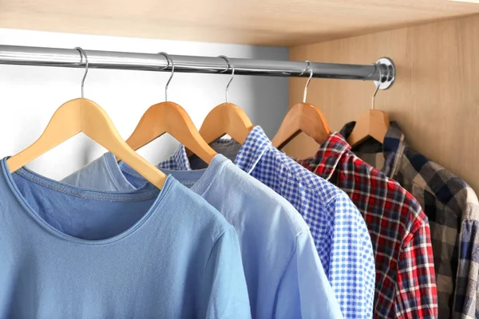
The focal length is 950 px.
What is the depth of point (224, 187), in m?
1.75
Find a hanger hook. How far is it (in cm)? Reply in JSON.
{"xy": [85, 65], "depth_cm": 175.4}
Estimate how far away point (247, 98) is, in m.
2.39
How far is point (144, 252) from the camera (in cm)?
164.8
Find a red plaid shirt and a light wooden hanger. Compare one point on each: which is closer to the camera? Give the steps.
Red plaid shirt: at (385, 230), depth ≈ 190.7 cm
Light wooden hanger: at (93, 129), depth ≈ 171.9 cm
Depths: 171.9 < 190.7
Answer: light wooden hanger
